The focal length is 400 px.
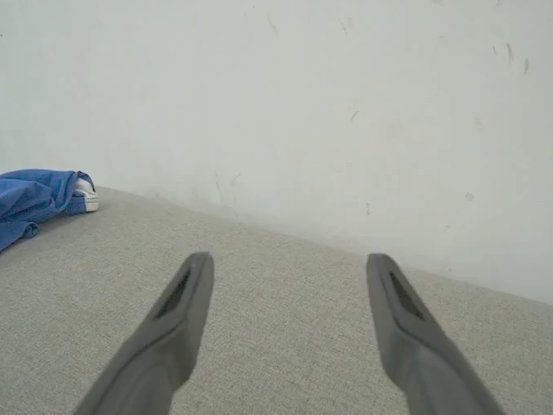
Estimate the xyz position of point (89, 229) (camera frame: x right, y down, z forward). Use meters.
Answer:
(-0.224, 0.027, 0.490)

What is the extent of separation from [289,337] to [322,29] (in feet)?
1.178

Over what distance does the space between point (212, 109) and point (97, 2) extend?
0.845 ft

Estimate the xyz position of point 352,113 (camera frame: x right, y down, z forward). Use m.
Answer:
(0.095, -0.118, 0.509)

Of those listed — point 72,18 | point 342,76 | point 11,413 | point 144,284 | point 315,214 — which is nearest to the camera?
point 11,413

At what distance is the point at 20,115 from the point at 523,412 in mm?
1027

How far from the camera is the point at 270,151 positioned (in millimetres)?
598

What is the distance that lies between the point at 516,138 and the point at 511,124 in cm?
1.6

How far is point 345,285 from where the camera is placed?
1.264 feet

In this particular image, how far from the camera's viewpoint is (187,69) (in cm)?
61.2

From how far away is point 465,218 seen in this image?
0.489m

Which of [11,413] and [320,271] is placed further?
[320,271]

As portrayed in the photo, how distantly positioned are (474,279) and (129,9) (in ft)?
2.072

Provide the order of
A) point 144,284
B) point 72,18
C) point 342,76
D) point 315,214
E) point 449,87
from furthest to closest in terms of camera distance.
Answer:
point 72,18 > point 315,214 > point 342,76 > point 449,87 > point 144,284

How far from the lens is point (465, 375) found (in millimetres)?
69

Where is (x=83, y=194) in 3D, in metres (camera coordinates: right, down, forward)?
(-0.249, -0.016, 0.531)

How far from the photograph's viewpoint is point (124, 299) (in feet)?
1.176

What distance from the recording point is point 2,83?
88.6 cm

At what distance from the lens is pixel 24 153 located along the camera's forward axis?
961 millimetres

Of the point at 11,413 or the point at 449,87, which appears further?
the point at 449,87

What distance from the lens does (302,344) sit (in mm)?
308

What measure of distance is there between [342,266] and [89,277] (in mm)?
249

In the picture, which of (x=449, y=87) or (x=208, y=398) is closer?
(x=208, y=398)
